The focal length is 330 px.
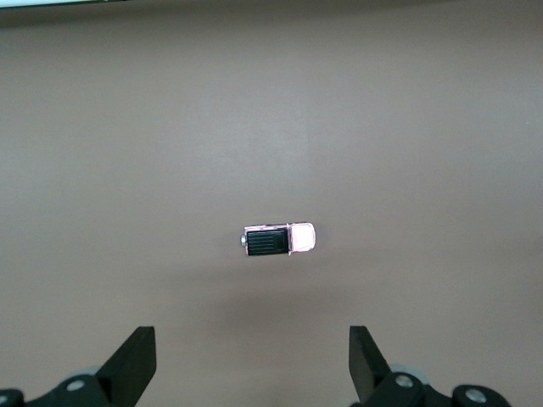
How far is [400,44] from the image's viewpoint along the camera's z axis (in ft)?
1.944

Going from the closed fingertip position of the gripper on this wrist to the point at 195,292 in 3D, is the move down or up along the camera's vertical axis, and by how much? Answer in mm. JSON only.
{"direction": "down", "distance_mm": 97}

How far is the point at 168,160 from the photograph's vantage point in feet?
1.970

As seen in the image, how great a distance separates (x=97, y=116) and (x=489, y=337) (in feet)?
2.776

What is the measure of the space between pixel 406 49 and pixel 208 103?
37.4 cm

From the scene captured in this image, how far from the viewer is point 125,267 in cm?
61.2

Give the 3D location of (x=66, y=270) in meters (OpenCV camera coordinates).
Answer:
(-0.388, 0.118, 0.610)

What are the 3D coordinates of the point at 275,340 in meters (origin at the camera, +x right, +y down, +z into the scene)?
(0.002, 0.254, 0.624)

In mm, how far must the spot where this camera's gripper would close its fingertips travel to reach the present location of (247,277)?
459

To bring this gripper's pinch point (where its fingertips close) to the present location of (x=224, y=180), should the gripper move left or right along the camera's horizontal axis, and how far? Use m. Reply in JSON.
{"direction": "left", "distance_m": 0.081}

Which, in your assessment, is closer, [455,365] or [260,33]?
[260,33]

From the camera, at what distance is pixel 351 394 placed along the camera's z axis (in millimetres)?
631

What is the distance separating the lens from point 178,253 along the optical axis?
24.08 inches

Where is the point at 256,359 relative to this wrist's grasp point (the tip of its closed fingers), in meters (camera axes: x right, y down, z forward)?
(-0.023, 0.230, 0.461)

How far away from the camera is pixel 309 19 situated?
1.927 ft

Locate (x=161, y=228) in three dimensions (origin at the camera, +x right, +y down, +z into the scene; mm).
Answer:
(-208, 39, 608)

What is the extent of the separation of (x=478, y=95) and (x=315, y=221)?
380 mm

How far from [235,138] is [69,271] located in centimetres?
39.9

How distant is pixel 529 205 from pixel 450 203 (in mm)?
151

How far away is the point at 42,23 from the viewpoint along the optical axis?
0.582 m

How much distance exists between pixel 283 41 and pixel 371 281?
46.9 centimetres

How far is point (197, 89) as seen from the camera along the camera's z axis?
59.3 centimetres

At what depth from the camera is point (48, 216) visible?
0.604 metres
